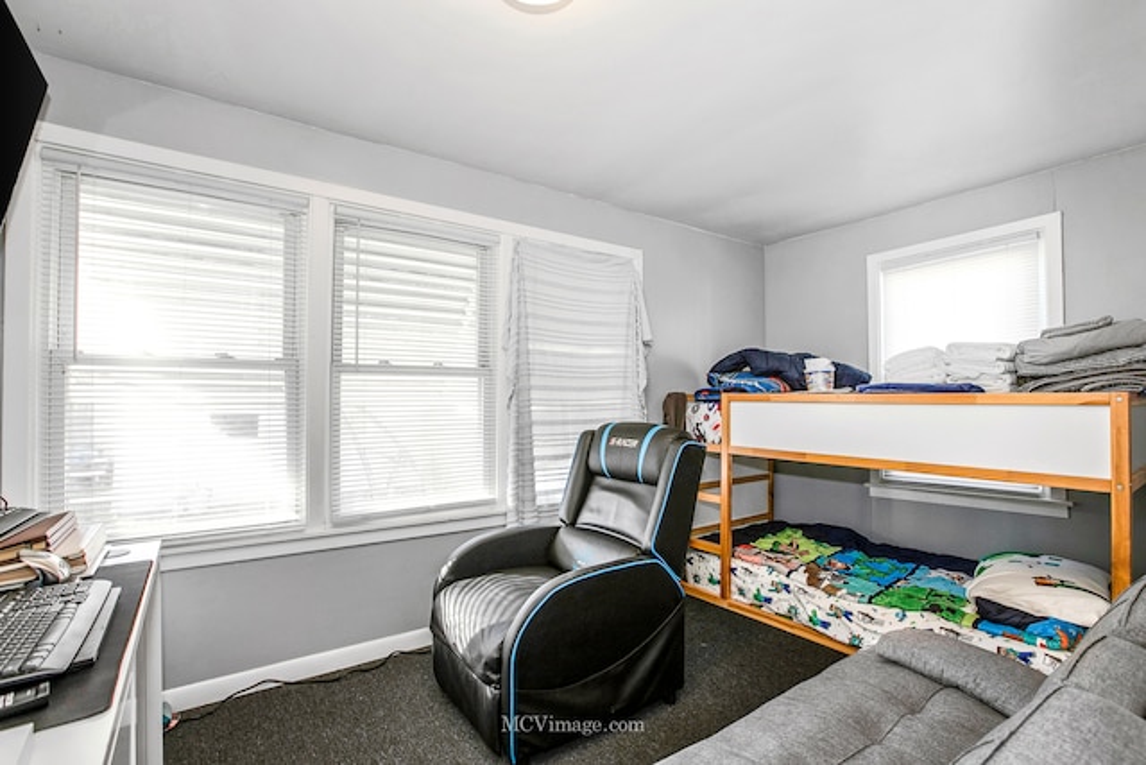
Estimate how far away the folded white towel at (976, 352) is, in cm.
247.1
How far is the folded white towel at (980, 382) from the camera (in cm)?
242.0
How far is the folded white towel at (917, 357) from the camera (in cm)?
274.6
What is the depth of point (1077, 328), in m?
2.186
